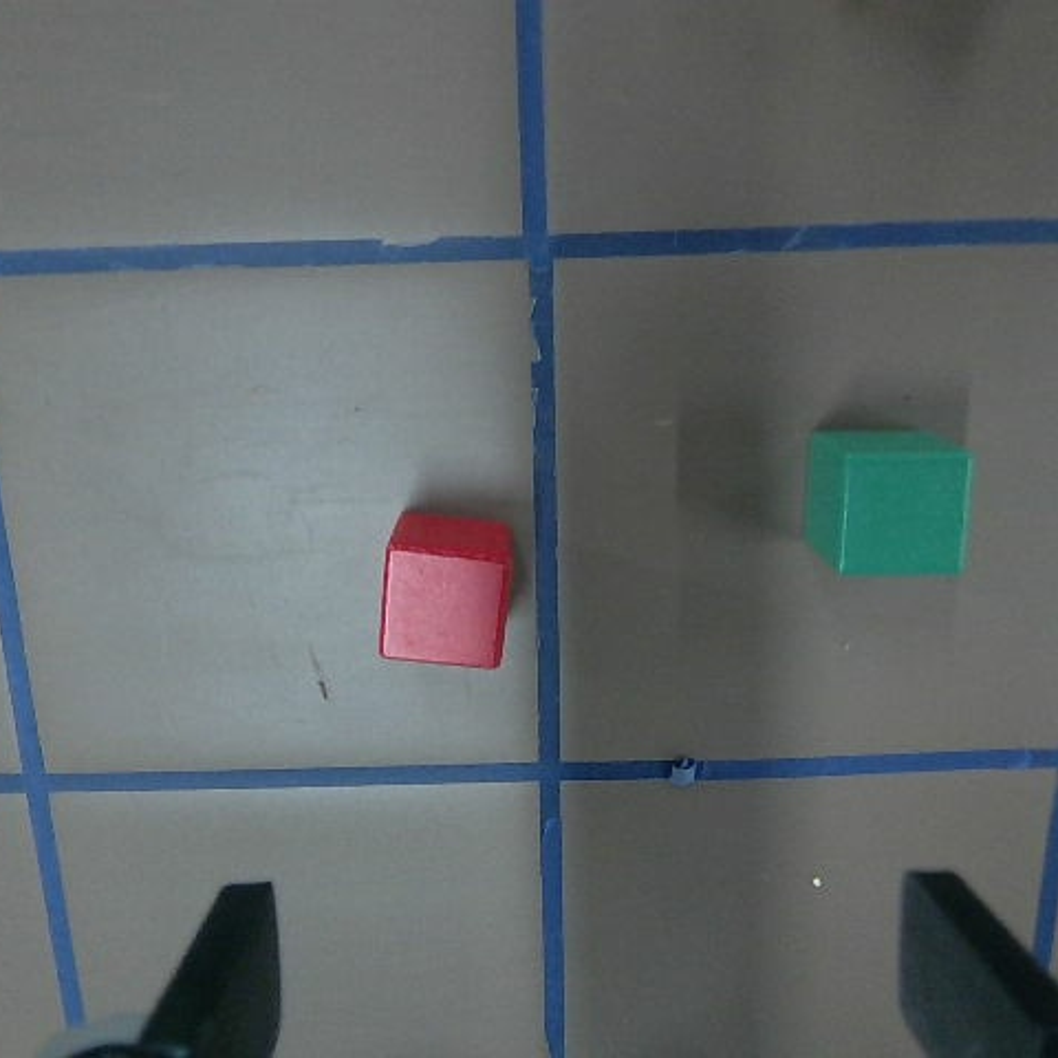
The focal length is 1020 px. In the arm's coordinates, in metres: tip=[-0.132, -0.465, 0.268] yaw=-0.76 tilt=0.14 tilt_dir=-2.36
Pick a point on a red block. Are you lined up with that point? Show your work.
Red block: pixel (448, 567)
Spot straight below the gripper: (536, 498)
Offset right in the image: about -0.036 m
Offset up in the image: about -0.015 m
Image right, in the arm's axes = (cos(yaw), sin(yaw)) = (cos(-0.76), sin(-0.76)) = (0.725, -0.689)
Image up, in the arm's axes = (-sin(yaw), cos(yaw)) = (0.689, 0.725)
Move = offset right * image right + offset up * image up = -0.036 * (0.725, -0.689) + (-0.015) * (0.689, 0.725) = (-0.036, 0.014) m
New position = tip + move = (-0.132, -0.465) + (-0.036, 0.014) = (-0.168, -0.451) m
Distance to move = sqrt((-0.036)^2 + 0.014^2) = 0.039 m
Lined up (within 0.02 m)? 0.039 >= 0.02, so no
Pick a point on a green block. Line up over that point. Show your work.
Green block: pixel (889, 490)
Spot straight below the gripper: (536, 498)
Offset right in the image: about 0.132 m
Offset up in the image: about 0.012 m
Image right, in the arm's axes = (cos(yaw), sin(yaw)) = (cos(-0.76), sin(-0.76)) = (0.725, -0.689)
Image up, in the arm's axes = (-sin(yaw), cos(yaw)) = (0.689, 0.725)
Move = offset right * image right + offset up * image up = 0.132 * (0.725, -0.689) + 0.012 * (0.689, 0.725) = (0.104, -0.082) m
New position = tip + move = (-0.132, -0.465) + (0.104, -0.082) = (-0.028, -0.547) m
Distance to move = sqrt(0.104^2 + (-0.082)^2) = 0.132 m
Lined up before moving (within 0.02 m)? 0.132 >= 0.02, so no
